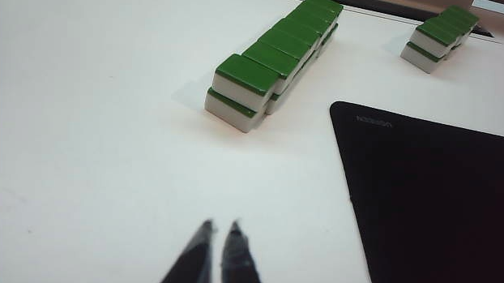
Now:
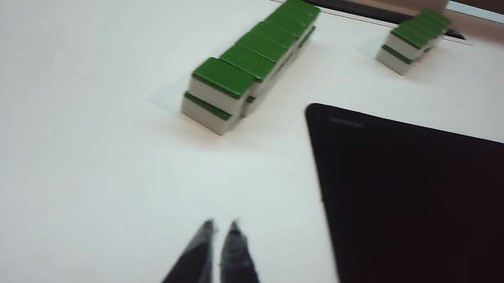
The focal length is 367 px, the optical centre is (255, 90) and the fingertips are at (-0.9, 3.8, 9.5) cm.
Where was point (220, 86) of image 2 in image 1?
[245, 83]
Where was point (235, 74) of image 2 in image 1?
[259, 70]
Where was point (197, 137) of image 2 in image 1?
[221, 134]
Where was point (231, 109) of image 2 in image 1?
[255, 106]
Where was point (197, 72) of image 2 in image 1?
[220, 68]
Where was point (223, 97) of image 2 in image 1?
[247, 94]
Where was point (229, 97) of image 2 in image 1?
[254, 94]
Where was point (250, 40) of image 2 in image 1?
[273, 37]
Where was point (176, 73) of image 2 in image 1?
[200, 70]
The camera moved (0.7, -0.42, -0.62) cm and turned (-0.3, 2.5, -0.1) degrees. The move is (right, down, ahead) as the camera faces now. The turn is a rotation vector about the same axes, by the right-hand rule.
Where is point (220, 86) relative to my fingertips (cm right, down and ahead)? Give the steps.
Same point in image 1: (245, 83)
Lens distortion: small
Corrected for the turn = (245, 83) rotated by (0.3, -2.5, 0.1) degrees = (229, 81)
Disparity in x = 229 - 220 = 9 px, too small to triangulate
Estimated depth ≈ 28.0 cm
Right of the camera = (x - centre x) · depth / focal length = (220 - 255) · 28.0 / 367 = -2.7 cm
Down from the camera = (y - centre y) · depth / focal length = (86 - 90) · 28.0 / 367 = -0.3 cm
Offset = (right, down, depth) - fingertips = (-2.7, -0.3, 28.0) - (-0.9, 3.8, 9.5) = (-1.8, -4.1, 18.5) cm
Between the fingers? no
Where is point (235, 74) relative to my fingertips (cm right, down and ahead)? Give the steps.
Same point in image 1: (259, 70)
Lens distortion: small
Corrected for the turn = (259, 70) rotated by (0.3, -2.5, 0.1) degrees = (243, 68)
Disparity in x = 243 - 235 = 8 px, too small to triangulate
Estimated depth ≈ 29.6 cm
Right of the camera = (x - centre x) · depth / focal length = (235 - 255) · 29.6 / 367 = -1.6 cm
Down from the camera = (y - centre y) · depth / focal length = (74 - 90) · 29.6 / 367 = -1.3 cm
Offset = (right, down, depth) - fingertips = (-1.6, -1.3, 29.6) - (-0.9, 3.8, 9.5) = (-0.7, -5.1, 20.1) cm
Between the fingers? no
